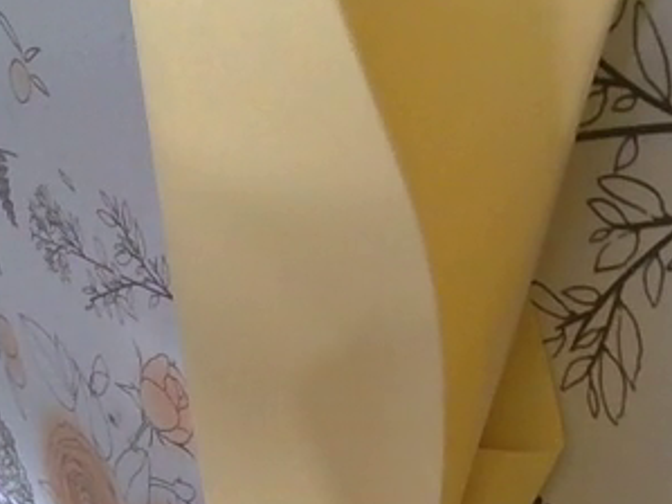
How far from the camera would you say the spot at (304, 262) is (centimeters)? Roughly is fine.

9 centimeters

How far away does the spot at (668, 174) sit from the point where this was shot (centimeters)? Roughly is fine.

7 centimeters

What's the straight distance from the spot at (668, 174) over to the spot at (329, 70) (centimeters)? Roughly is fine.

3 centimeters

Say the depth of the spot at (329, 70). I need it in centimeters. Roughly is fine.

8 centimeters

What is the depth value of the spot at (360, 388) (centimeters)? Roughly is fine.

9 centimeters

